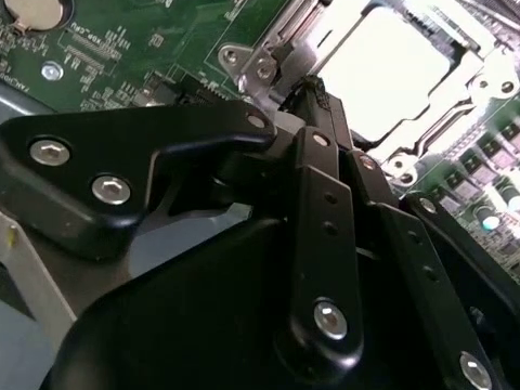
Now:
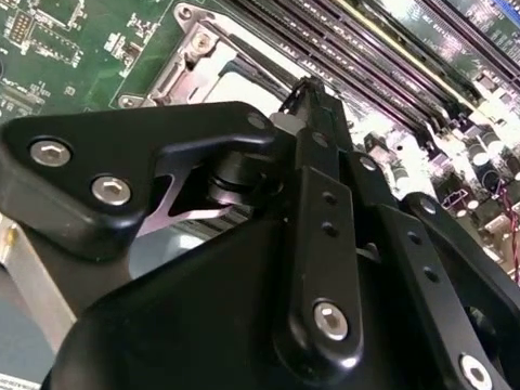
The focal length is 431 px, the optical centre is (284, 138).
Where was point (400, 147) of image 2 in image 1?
out of view
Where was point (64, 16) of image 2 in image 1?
out of view
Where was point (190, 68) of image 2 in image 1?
[324, 4]
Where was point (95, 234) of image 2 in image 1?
on the gripper
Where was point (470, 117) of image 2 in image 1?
out of view
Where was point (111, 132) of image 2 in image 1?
on the gripper
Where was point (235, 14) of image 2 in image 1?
out of view
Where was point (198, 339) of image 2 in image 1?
on the gripper
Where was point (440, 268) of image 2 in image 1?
on the gripper
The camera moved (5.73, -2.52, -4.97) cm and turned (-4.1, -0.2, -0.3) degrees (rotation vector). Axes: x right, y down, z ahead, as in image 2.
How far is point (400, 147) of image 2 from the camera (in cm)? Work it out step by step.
Same point in image 1: out of view, so can't triangulate
Depth by eye ≈ 22.7 cm
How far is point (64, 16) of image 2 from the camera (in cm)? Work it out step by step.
Same point in image 1: out of view, so can't triangulate
Depth by eye ≈ 18.7 cm
